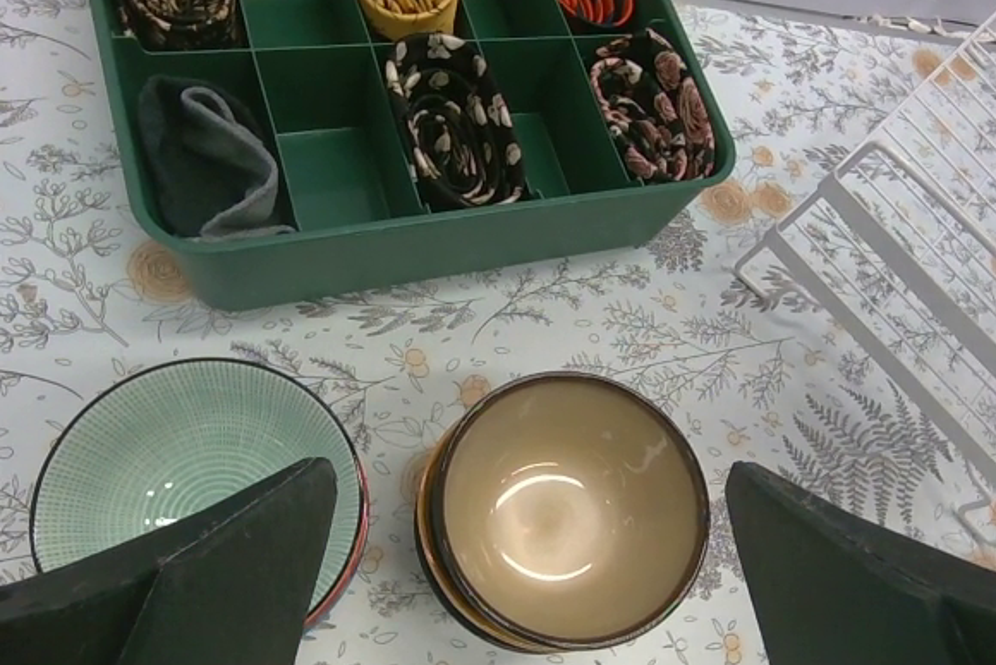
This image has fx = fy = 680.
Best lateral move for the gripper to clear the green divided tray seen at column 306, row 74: right.
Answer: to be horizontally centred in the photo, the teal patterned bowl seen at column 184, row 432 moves right.
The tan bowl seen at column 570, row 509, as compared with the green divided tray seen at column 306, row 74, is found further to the right in the image.
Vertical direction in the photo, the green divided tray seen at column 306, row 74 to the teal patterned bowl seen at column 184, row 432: down.
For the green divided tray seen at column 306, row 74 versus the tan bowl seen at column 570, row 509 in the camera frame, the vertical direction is up.
